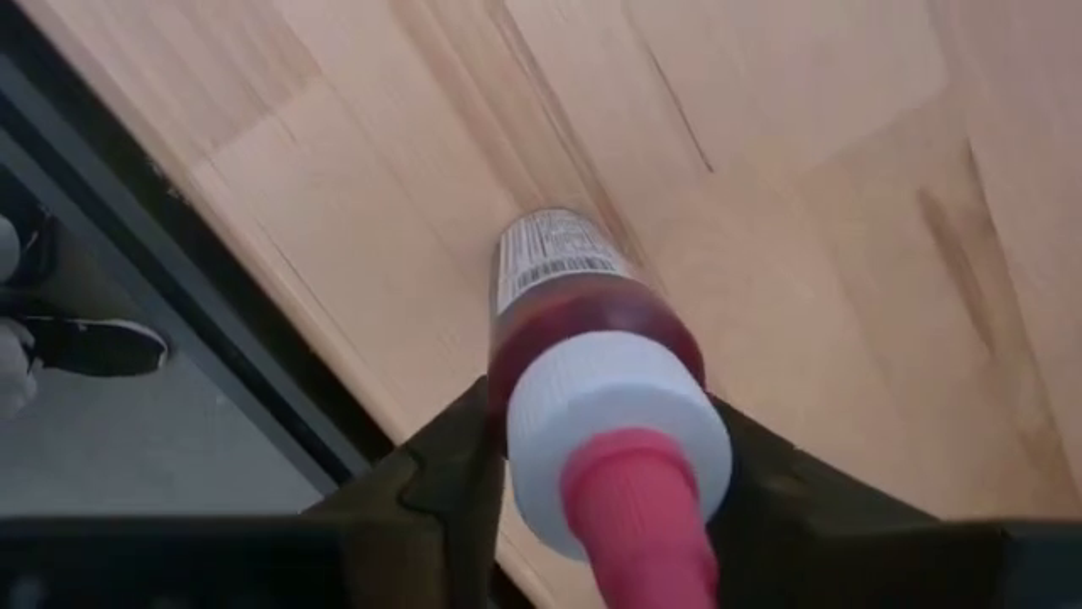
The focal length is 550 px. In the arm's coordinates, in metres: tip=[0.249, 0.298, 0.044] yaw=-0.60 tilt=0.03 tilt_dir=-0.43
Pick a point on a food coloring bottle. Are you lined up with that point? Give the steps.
Food coloring bottle: pixel (584, 322)
Going straight down, the gripper lands at: (572, 300)
Offset right in the picture ≈ -0.005 m, ignoring height (the point only appears right of the landing spot because of the viewpoint)
Offset up in the picture ≈ 0.025 m, ignoring height (the point only appears below the landing spot because of the viewpoint)
Picture right, in the arm's axes = (cos(yaw), sin(yaw)) = (cos(-0.60), sin(-0.60)) = (0.825, -0.565)
Picture up, in the arm's axes = (-sin(yaw), cos(yaw)) = (0.565, 0.825)
Move = offset right × picture right + offset up × picture up = -0.005 × (0.825, -0.565) + 0.025 × (0.565, 0.825) = (0.010, 0.023) m
New position = tip + move = (0.249, 0.298) + (0.010, 0.023) = (0.259, 0.321) m
Length of the move = √(0.010² + 0.023²) = 0.025 m
Lined up (within 0.02 m)? 0.025 ≥ 0.02, so no
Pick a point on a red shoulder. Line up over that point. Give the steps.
Red shoulder: pixel (504, 386)
Going straight down, the gripper lands at: (572, 300)
Offset right in the picture ≈ -0.017 m
Offset up in the picture ≈ 0.015 m, ignoring height (the point only appears below the landing spot because of the viewpoint)
Picture right, in the arm's axes = (cos(yaw), sin(yaw)) = (cos(-0.60), sin(-0.60)) = (0.825, -0.565)
Picture up, in the arm's axes = (-sin(yaw), cos(yaw)) = (0.565, 0.825)
Move = offset right × picture right + offset up × picture up = -0.017 × (0.825, -0.565) + 0.015 × (0.565, 0.825) = (-0.006, 0.022) m
New position = tip + move = (0.249, 0.298) + (-0.006, 0.022) = (0.243, 0.320) m
Length of the move = √((-0.006)² + 0.022²) = 0.023 m
Lined up to begin with (within 0.02 m)? 0.023 ≥ 0.02, so no
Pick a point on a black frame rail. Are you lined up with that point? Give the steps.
Black frame rail: pixel (203, 322)
Going straight down, the gripper lands at: (572, 300)
Offset right in the picture ≈ -0.108 m
Offset up in the picture ≈ -0.005 m
Picture right, in the arm's axes = (cos(yaw), sin(yaw)) = (cos(-0.60), sin(-0.60)) = (0.825, -0.565)
Picture up, in the arm's axes = (-sin(yaw), cos(yaw)) = (0.565, 0.825)
Move = offset right × picture right + offset up × picture up = -0.108 × (0.825, -0.565) + (-0.005) × (0.565, 0.825) = (-0.092, 0.057) m
New position = tip + move = (0.249, 0.298) + (-0.092, 0.057) = (0.157, 0.355) m
Length of the move = √((-0.092)² + 0.057²) = 0.108 m
Lined up (within 0.02 m)? 0.108 ≥ 0.02, so no
